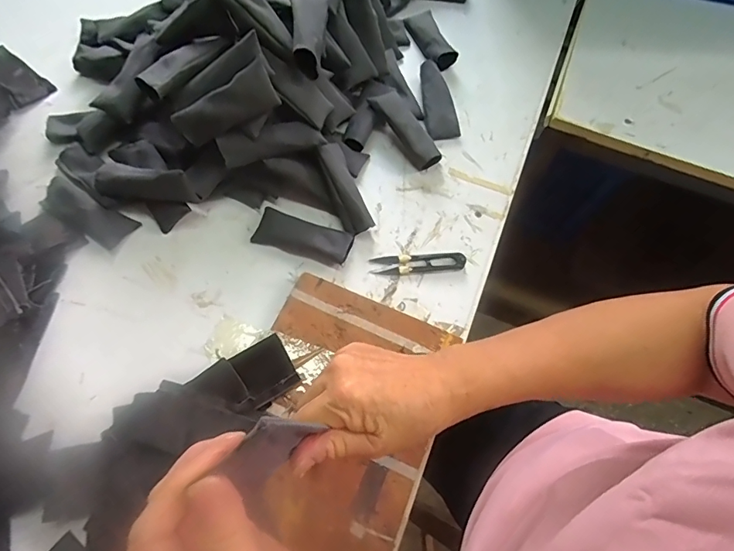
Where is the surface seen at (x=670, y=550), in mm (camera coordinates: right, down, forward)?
(156, 141, 231)

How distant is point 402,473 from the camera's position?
394mm

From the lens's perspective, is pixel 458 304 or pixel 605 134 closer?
pixel 458 304

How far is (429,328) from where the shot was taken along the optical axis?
45.3 centimetres

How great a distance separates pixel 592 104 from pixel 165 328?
58.4cm

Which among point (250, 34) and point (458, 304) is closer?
point (250, 34)

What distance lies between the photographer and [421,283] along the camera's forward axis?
48.5 centimetres

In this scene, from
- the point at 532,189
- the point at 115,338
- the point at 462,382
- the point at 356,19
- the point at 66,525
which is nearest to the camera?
the point at 462,382

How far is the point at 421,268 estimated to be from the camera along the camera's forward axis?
483 millimetres

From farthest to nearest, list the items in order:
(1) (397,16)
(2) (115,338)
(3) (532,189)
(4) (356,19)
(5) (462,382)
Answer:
(3) (532,189) → (1) (397,16) → (4) (356,19) → (2) (115,338) → (5) (462,382)

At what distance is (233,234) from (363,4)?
308 millimetres

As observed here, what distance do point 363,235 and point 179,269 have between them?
19.9 cm

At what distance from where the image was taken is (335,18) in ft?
1.708

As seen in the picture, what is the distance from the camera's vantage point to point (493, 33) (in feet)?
2.143

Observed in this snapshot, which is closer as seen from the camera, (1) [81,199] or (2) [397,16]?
(1) [81,199]

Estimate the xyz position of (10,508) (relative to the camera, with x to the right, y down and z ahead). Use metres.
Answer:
(-0.290, 0.190, 0.369)

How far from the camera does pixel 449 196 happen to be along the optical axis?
0.533 meters

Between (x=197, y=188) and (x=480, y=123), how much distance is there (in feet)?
1.165

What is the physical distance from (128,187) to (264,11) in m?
0.222

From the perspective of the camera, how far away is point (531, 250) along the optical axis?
3.489 ft

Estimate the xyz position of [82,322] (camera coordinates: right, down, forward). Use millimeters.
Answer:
(-281, 46, 447)

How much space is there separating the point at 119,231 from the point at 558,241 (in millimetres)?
861

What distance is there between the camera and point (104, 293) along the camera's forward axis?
1.516ft
